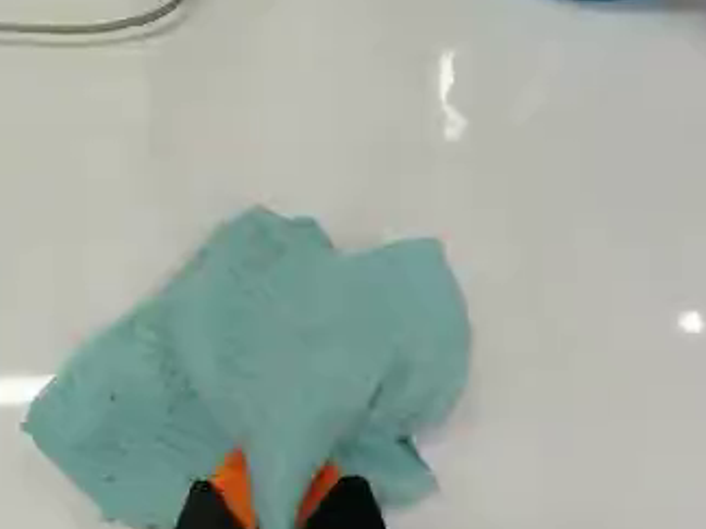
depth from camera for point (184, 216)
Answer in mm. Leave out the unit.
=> 275
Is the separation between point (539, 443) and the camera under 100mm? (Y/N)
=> N.
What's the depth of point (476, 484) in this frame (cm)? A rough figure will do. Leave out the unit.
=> 25
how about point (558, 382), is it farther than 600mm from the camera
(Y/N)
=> N.
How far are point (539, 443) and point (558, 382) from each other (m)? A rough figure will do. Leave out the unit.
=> 0.03
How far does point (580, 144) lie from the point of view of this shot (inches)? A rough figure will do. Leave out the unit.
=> 13
